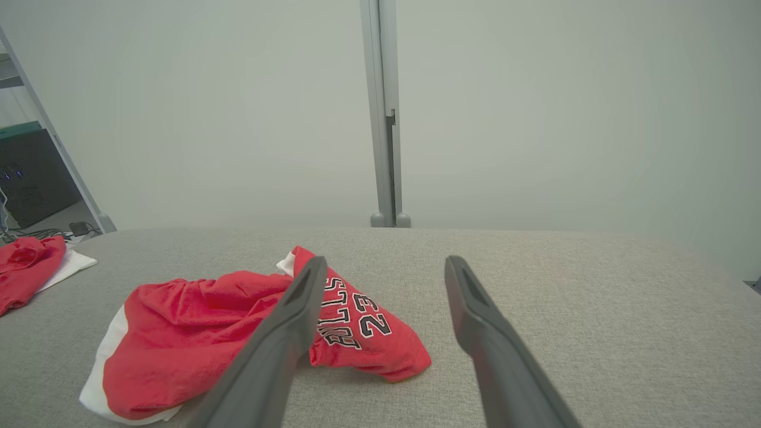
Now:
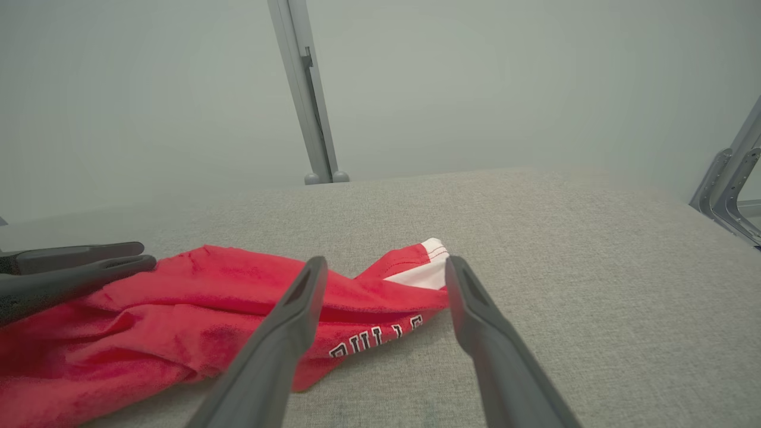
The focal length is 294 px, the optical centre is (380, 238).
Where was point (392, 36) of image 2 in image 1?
[467, 104]
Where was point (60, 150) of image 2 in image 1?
[173, 171]
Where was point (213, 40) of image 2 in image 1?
[315, 98]
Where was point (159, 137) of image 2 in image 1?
[255, 169]
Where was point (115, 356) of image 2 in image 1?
hidden
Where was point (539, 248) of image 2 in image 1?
[603, 314]
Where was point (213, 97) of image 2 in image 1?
[306, 142]
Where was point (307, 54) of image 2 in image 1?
[391, 115]
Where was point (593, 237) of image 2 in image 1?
[653, 309]
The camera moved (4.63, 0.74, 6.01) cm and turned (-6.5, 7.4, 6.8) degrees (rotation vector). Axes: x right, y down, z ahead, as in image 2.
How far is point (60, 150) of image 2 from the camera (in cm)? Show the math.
Same point in image 1: (173, 171)
Lens distortion: too large to triangulate
Estimated depth ≈ 68.3 cm
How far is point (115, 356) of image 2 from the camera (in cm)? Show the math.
Same point in image 1: hidden, so can't triangulate
Estimated depth ≈ 15.7 cm
